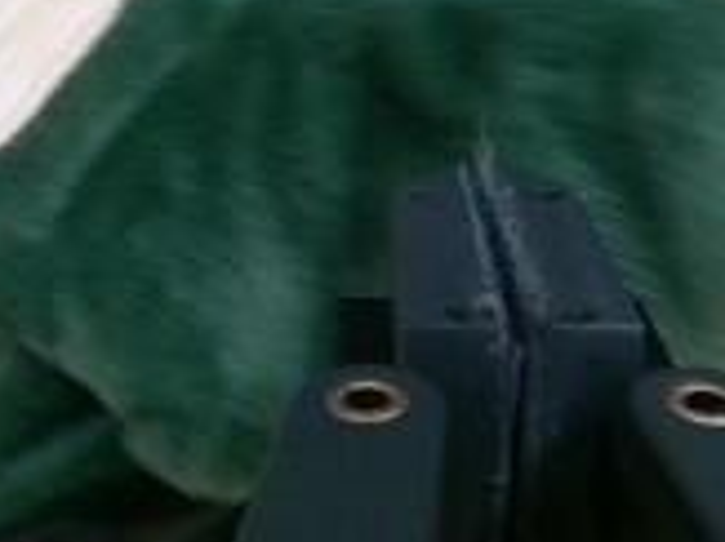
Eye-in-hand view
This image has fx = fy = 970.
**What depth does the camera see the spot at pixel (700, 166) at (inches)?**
4.9

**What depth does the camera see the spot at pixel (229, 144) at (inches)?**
5.6

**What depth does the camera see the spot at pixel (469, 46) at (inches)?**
4.9

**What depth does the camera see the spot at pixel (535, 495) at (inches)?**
3.2

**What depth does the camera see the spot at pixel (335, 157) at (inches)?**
5.4

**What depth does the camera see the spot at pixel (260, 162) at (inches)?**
5.6

